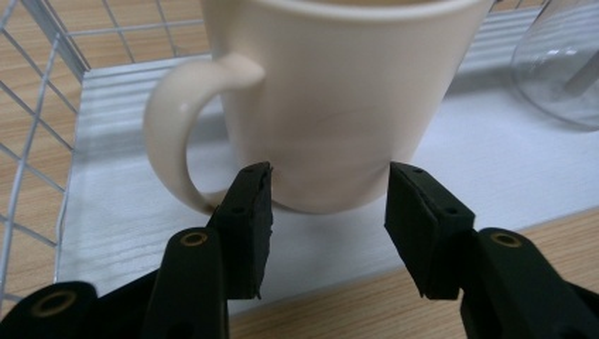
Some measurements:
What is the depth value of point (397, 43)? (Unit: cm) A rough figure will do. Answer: 7 cm
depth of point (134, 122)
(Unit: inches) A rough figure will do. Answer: 6 in
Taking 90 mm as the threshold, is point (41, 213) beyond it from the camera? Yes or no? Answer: Yes
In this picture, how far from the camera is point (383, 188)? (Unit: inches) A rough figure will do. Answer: 5 in
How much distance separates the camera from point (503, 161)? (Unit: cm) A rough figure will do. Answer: 15 cm
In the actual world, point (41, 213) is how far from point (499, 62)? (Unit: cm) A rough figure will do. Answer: 27 cm
